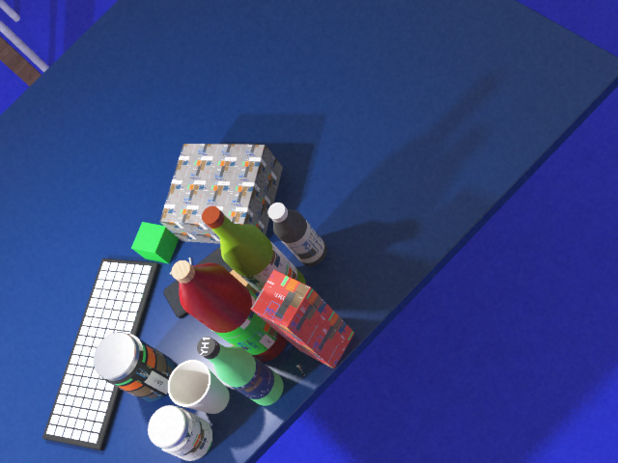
Where along the depth axis is the cube located at (154, 242), counting from the camera? Use m. Just the number.
1.65

Could you estimate how far the keyboard located at (80, 383) is from the camera? Use m. Just the number.
1.62

In the actual world, the keyboard located at (80, 383) is how far from the jar located at (133, 366)? Use m. Just the number.
0.22

whats closer to the camera pixel (269, 189) or the bottle located at (226, 309)
bottle located at (226, 309)

In this picture, how far from the camera is the jar located at (133, 366)? Use m. Just the number.
1.46

